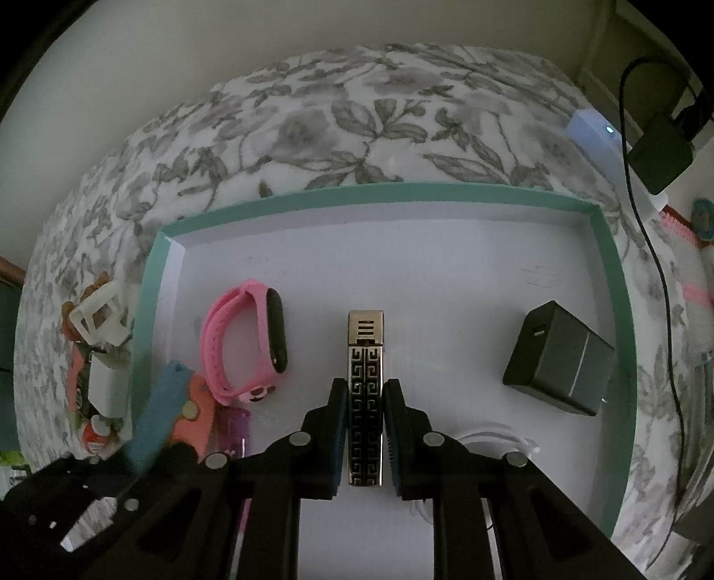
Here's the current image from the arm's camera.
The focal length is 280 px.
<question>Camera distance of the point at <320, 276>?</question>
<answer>0.151 meters.</answer>
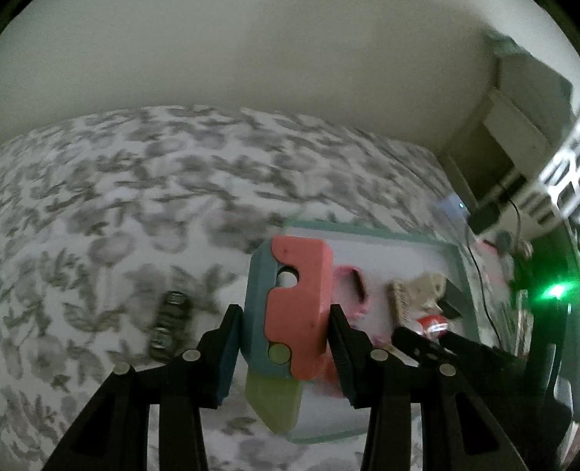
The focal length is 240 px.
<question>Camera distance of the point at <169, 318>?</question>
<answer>0.184 meters.</answer>
